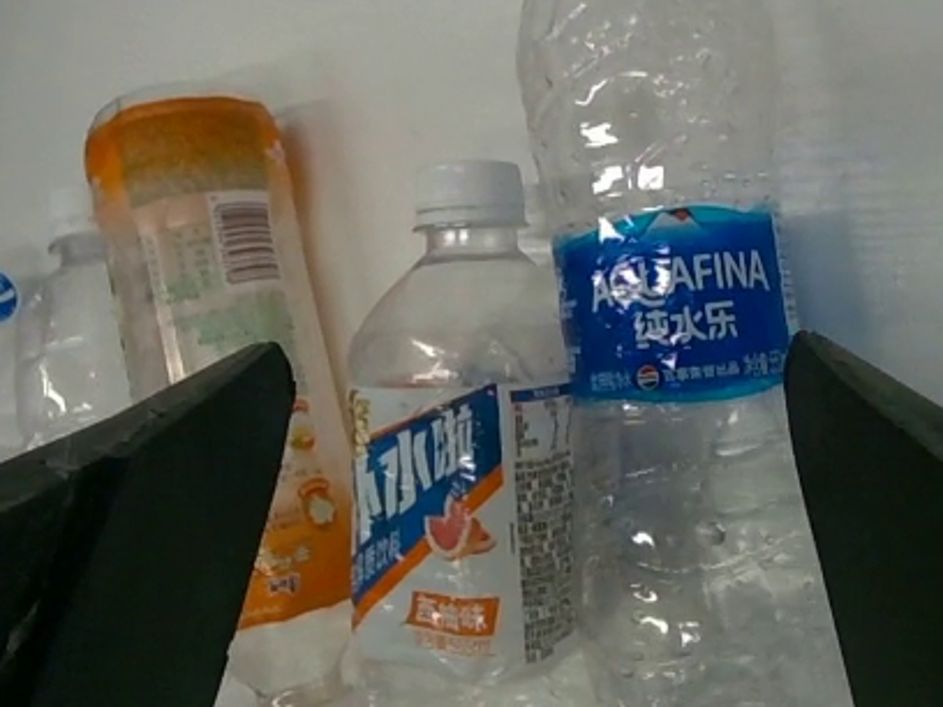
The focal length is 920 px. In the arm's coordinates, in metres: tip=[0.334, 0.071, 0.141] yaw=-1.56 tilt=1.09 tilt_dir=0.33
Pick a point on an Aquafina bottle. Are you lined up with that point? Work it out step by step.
Aquafina bottle: at (669, 303)
Going straight down, the gripper lands at: (680, 355)
Offset right in the image ~ -0.002 m
Offset up in the image ~ 0.012 m
Image right, in the arm's axes = (cos(yaw), sin(yaw)) = (cos(-1.56), sin(-1.56)) = (0.011, -1.000)
Image up, in the arm's axes = (-sin(yaw), cos(yaw)) = (1.000, 0.011)
Move = offset right * image right + offset up * image up = -0.002 * (0.011, -1.000) + 0.012 * (1.000, 0.011) = (0.012, 0.002) m
Target = tip + move = (0.334, 0.071) + (0.012, 0.002) = (0.346, 0.073) m
Distance to move = sqrt(0.012**2 + 0.002**2) = 0.012 m
Lined up (within 0.02 m)? 0.012 < 0.02, so yes
